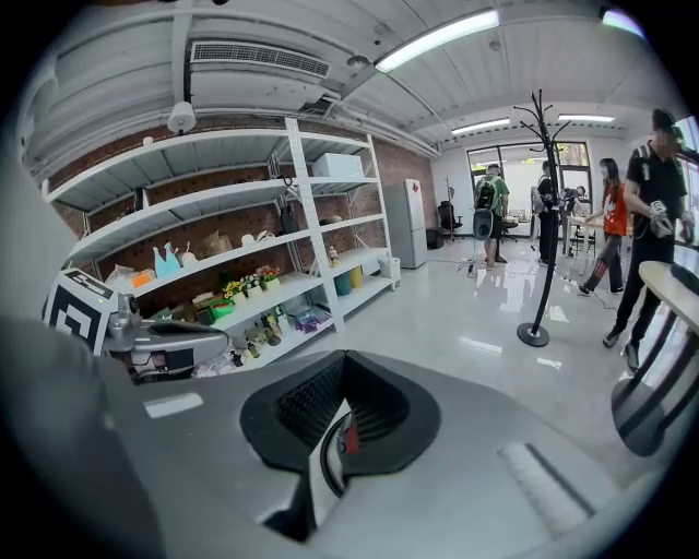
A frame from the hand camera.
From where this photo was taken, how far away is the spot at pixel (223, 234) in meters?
about 1.29 m
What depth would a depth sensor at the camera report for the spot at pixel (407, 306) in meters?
about 1.68 m
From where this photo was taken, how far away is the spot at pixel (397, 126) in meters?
about 2.56 m
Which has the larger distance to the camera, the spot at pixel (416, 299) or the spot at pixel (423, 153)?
the spot at pixel (423, 153)
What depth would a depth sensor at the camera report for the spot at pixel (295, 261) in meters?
about 1.73 m
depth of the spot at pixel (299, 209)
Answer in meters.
about 1.73 m
